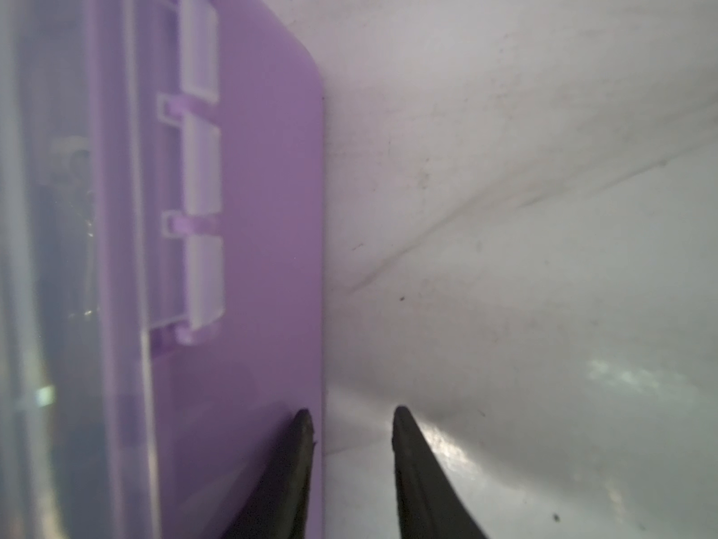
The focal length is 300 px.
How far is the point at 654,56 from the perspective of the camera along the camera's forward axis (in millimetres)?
71

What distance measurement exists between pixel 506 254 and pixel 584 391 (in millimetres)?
41

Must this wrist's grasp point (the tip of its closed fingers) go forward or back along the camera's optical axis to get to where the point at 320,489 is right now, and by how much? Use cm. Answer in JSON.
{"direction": "forward", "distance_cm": 2.4}

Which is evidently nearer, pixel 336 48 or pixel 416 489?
pixel 416 489

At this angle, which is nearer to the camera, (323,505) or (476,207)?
(476,207)

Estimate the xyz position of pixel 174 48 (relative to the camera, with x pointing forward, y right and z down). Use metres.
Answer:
(0.053, -0.034, -0.039)

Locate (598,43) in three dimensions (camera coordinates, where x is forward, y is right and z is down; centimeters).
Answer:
(7.4, 6.0, -5.3)

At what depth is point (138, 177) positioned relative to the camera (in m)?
0.05

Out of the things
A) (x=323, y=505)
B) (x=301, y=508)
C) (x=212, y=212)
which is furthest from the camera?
(x=323, y=505)

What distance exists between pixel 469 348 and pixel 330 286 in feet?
0.17

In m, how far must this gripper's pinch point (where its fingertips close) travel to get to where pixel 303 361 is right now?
0.02

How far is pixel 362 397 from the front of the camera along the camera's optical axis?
0.11 metres

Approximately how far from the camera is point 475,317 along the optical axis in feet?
0.31

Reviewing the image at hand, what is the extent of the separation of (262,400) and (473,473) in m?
0.07

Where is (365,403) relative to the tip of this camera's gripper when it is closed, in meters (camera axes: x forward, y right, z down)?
(0.017, 0.006, 0.000)

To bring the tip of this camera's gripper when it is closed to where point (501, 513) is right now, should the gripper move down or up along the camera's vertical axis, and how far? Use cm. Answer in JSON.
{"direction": "down", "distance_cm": 2.5}

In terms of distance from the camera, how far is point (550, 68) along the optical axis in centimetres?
7.8

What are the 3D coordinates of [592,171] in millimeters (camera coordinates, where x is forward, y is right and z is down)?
(78, 60, -24)

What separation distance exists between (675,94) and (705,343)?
0.06m

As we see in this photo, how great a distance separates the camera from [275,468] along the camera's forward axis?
0.231 ft

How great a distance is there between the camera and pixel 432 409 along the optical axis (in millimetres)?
104

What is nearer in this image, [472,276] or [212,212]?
[212,212]

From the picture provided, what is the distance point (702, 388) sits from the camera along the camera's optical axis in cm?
7.7

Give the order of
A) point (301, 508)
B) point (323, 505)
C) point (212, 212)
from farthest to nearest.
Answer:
point (323, 505)
point (301, 508)
point (212, 212)

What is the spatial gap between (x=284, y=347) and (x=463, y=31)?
0.329 ft

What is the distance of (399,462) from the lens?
0.283ft
